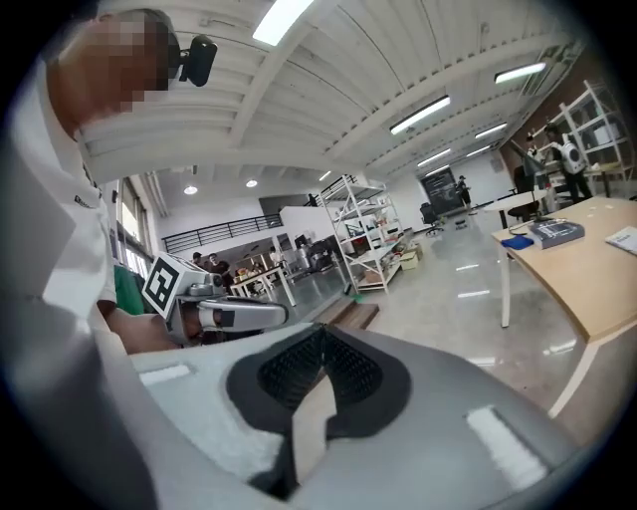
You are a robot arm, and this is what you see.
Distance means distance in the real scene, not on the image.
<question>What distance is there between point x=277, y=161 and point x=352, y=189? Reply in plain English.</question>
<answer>Around 1.32 meters, point to point.</answer>
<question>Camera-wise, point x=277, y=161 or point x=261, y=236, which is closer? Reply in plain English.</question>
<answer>Looks like point x=277, y=161.</answer>
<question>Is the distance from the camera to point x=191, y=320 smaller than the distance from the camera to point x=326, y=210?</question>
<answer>Yes.</answer>
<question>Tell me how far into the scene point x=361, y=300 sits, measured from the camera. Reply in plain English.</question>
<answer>Looks like 2.29 meters.</answer>
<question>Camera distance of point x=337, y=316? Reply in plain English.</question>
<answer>Depth: 1.74 meters.</answer>
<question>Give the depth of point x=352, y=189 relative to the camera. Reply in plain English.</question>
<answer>2.44 meters, roughly.</answer>
